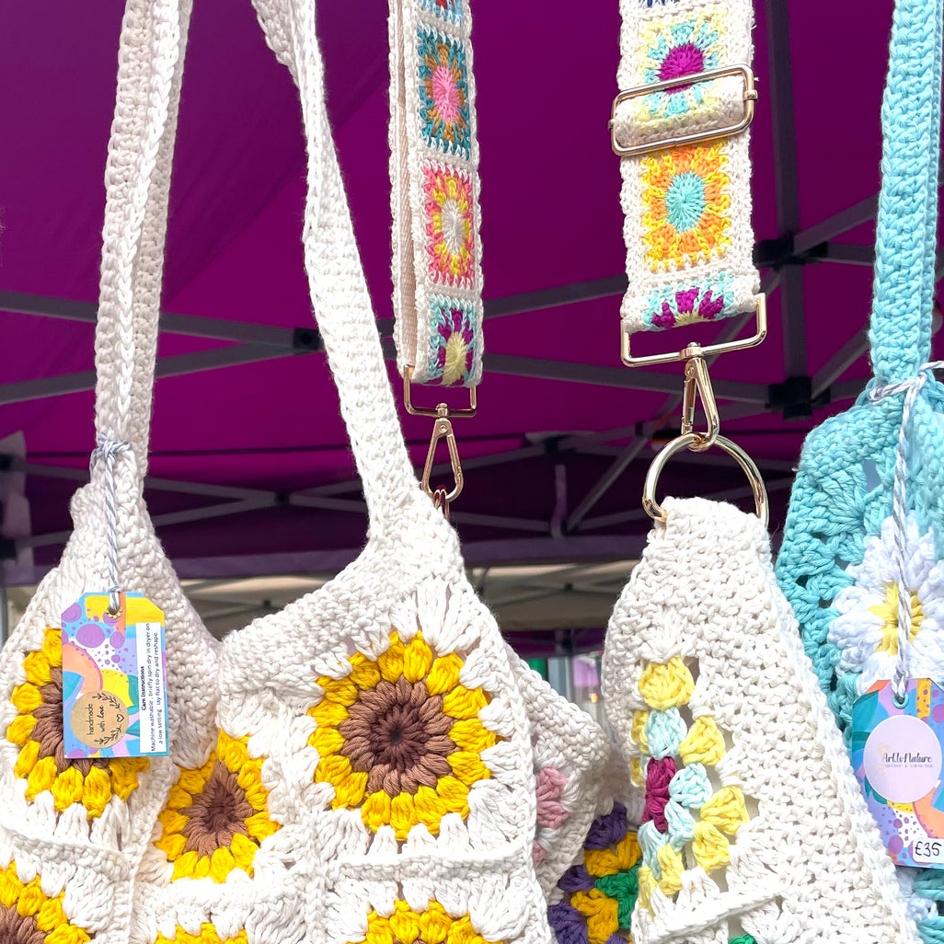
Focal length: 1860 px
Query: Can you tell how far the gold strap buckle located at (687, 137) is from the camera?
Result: 877 millimetres
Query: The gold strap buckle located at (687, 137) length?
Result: 72 millimetres
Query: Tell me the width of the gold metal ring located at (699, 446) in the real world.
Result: 54 millimetres
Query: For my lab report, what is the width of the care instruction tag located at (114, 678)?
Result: 45 millimetres
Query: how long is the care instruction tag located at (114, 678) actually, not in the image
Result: 72 millimetres
